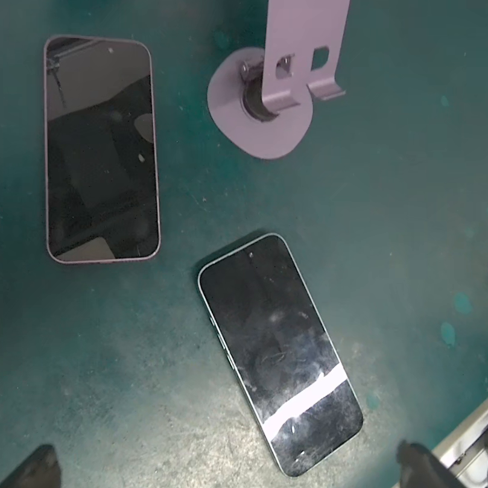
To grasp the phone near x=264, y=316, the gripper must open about seven centimetres.
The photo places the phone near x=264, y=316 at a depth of twenty-eight centimetres.
